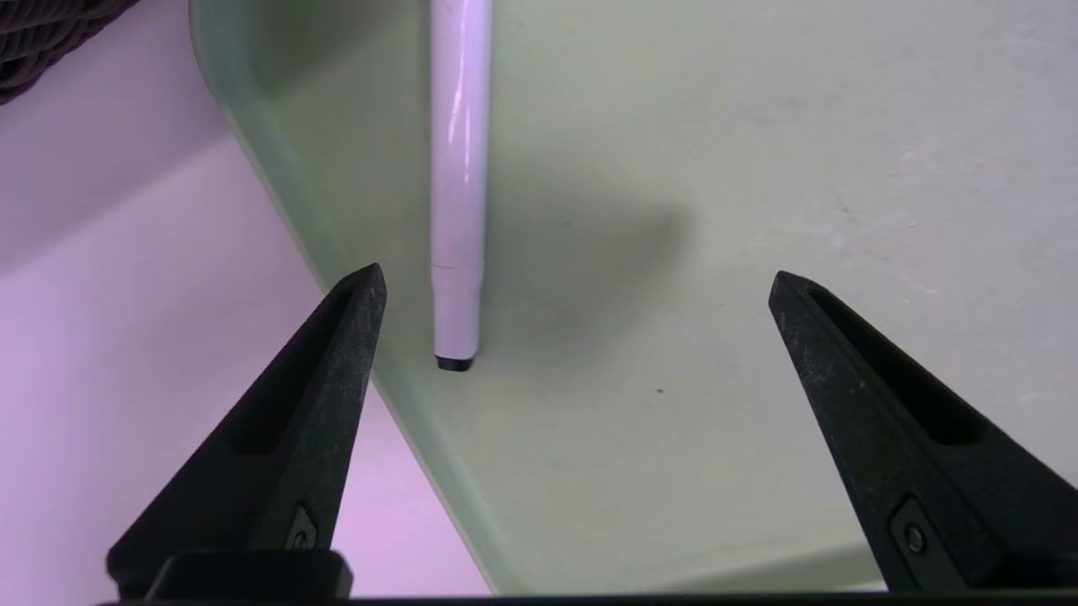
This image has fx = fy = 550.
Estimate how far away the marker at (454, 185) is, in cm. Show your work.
Actual span ~ 1.6 cm
Edges: (430, 185), (485, 185)
Apparent span = 485 - 430 = 55 px
Depth = focal length * actual span / apparent span = 550 * 1.6 / 55 = 16.0 cm
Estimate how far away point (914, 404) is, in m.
0.086
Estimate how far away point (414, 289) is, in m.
0.187
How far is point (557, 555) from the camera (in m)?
0.212
